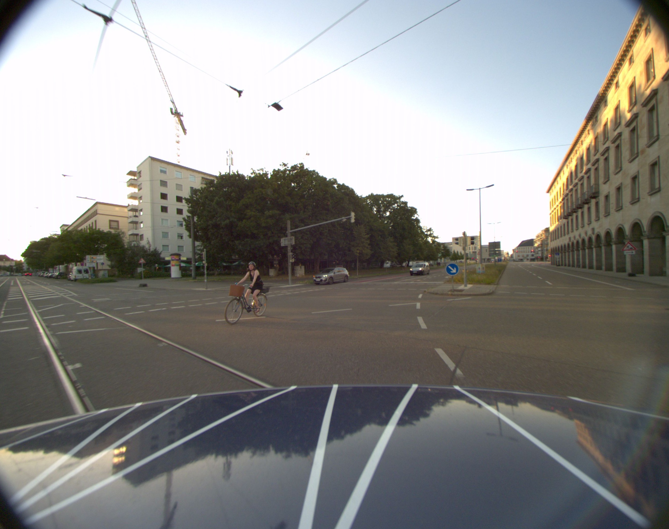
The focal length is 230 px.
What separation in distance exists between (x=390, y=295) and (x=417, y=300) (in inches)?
93.7

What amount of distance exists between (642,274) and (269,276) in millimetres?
39160

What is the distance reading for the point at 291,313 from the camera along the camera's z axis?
8.54 metres

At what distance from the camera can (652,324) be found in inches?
244

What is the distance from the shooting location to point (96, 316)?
28.3 feet

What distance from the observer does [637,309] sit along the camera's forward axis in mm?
8319

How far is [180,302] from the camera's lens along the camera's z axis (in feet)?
40.5

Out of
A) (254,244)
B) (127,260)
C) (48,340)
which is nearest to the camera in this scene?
(48,340)

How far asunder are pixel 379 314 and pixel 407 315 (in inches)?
36.4

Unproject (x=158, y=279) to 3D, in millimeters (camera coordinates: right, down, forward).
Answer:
(-27623, 1871, 36518)

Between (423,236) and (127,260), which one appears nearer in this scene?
(127,260)

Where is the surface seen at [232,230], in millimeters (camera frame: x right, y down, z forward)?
(-12403, -4326, 28082)

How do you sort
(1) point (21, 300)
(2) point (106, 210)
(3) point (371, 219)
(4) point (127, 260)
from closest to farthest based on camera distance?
(1) point (21, 300) → (3) point (371, 219) → (4) point (127, 260) → (2) point (106, 210)

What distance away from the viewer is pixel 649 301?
32.0 ft

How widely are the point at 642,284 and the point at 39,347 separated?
29735 millimetres

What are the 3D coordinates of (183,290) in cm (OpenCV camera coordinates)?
(-1333, 203, 2056)

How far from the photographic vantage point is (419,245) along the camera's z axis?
65484 mm

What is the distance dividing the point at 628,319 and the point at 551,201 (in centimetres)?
7646

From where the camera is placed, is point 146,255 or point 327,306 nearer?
point 327,306

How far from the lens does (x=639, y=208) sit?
66.2ft

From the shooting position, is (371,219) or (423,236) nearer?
(371,219)

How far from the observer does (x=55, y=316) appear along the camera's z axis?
904 centimetres

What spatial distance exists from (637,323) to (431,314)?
16.7ft
